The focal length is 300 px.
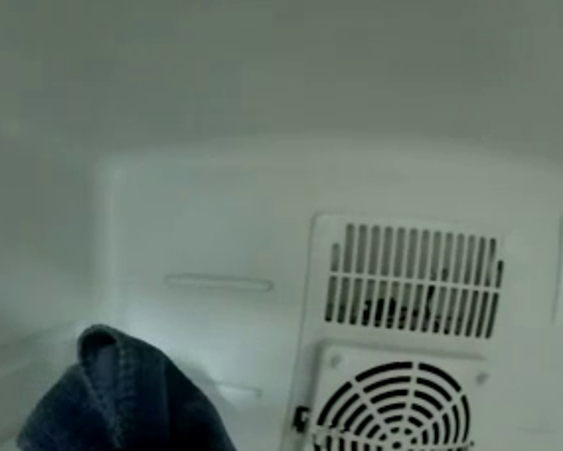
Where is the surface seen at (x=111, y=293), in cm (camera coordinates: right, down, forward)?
(-9.5, 3.7, 14.9)

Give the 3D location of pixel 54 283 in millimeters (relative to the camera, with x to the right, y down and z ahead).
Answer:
(-107, 24, 113)

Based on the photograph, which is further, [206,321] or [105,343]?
[206,321]

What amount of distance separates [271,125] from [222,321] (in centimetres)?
9.7

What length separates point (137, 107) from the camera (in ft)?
0.394

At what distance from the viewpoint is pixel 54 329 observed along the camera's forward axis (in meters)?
0.111

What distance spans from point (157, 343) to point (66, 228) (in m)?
0.082

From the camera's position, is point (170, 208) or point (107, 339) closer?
point (107, 339)

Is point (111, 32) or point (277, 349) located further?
point (277, 349)

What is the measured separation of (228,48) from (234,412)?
0.545 feet

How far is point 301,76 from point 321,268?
8.2cm

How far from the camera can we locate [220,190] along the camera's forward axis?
152 mm

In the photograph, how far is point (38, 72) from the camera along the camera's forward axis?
0.268 ft

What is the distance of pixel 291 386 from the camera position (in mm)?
144

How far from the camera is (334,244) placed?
150 mm

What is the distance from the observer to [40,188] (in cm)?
10.7

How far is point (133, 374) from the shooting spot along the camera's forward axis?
0.282 feet

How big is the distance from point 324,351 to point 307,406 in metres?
0.031

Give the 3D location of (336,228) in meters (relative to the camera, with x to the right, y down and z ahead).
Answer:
(0.026, 0.001, 0.150)

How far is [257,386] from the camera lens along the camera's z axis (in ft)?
0.475

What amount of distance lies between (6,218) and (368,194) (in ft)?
0.522
